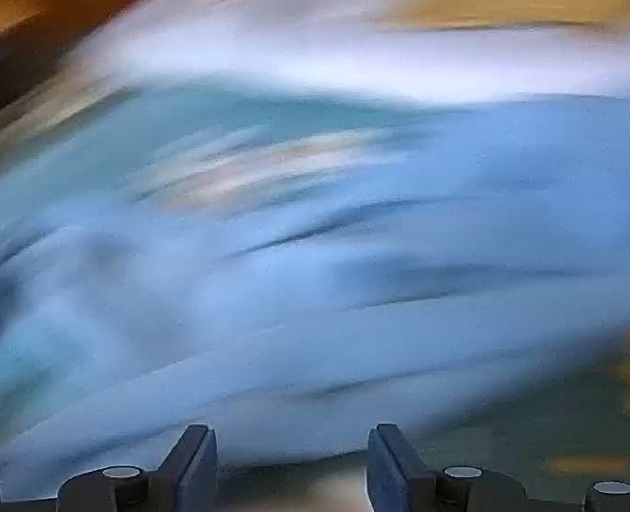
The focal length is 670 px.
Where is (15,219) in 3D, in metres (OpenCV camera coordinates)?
(-0.271, -0.035, 0.578)

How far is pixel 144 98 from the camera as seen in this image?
75.9cm

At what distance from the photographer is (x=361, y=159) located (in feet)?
1.504

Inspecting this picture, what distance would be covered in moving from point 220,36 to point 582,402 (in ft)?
1.829

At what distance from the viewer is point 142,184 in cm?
55.5

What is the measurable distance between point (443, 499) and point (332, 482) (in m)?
0.154

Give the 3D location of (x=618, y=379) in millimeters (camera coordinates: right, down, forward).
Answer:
(119, 47, 245)

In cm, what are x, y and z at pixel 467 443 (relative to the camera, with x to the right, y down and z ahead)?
(5.6, 6.8, 24.2)

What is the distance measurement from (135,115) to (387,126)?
0.335m

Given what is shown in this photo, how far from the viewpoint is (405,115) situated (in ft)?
1.646

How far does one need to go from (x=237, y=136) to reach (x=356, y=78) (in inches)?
4.48

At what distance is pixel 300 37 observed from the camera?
0.596 m

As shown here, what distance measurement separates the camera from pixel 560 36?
431 mm

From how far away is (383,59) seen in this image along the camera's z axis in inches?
20.27

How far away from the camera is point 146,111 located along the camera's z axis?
709 mm

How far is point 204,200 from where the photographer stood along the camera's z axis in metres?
0.490

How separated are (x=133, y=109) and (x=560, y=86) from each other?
1.594ft
